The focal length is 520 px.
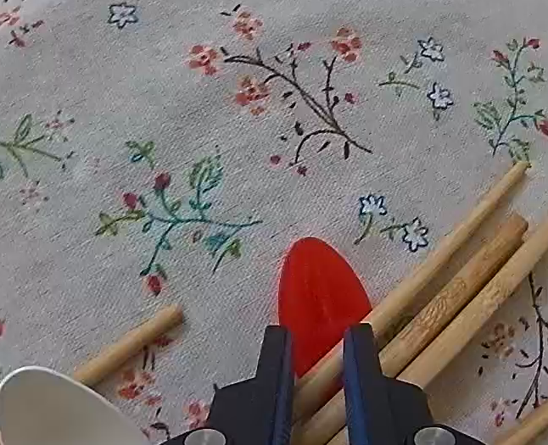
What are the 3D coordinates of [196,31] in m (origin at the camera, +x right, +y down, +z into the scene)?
(-0.025, -0.059, 0.154)

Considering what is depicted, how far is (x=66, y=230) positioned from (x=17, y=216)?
16mm

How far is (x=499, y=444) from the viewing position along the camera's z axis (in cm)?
13.8

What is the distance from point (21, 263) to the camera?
133mm

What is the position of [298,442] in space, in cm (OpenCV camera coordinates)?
(0.6, 5.8, 12.9)

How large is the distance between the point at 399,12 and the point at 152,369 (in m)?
0.14

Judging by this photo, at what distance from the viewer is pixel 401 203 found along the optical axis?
0.15 meters

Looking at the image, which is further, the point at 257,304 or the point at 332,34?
the point at 332,34

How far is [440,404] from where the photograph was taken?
141 mm

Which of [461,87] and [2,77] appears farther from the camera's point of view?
[461,87]

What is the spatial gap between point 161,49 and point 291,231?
2.69 inches

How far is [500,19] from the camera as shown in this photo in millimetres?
172

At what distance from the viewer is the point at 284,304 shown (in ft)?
0.45

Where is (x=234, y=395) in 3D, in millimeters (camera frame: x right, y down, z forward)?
(-8, 32, 93)

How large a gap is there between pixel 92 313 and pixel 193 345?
0.03m

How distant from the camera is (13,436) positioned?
0.11 metres

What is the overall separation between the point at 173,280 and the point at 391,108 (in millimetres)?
84

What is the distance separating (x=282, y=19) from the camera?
0.16m

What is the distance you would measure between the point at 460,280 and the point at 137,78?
0.366ft

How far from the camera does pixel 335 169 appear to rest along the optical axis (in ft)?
0.50
